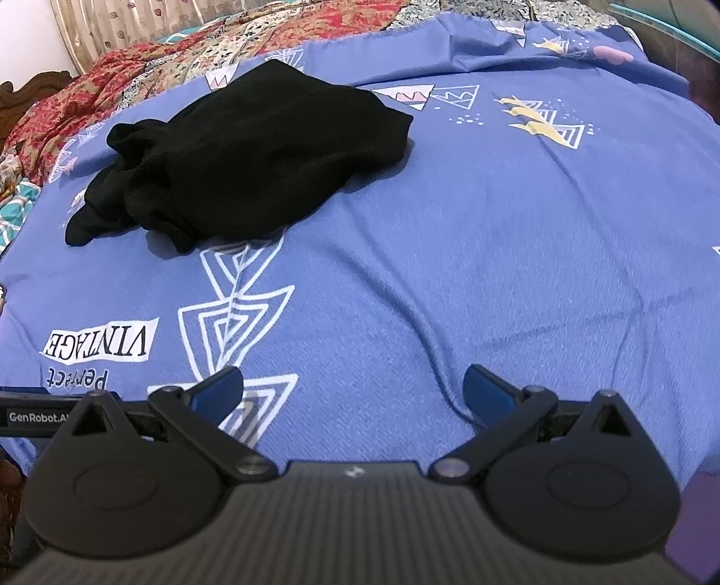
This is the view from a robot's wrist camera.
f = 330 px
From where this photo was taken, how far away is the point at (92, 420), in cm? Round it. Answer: 7 centimeters
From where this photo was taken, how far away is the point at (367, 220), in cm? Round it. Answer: 22 centimeters
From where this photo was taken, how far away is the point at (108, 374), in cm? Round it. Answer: 19 centimeters
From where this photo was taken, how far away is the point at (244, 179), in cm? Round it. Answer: 23 centimeters
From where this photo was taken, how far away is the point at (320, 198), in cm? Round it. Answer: 24 centimeters
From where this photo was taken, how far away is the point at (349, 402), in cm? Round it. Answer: 15 centimeters
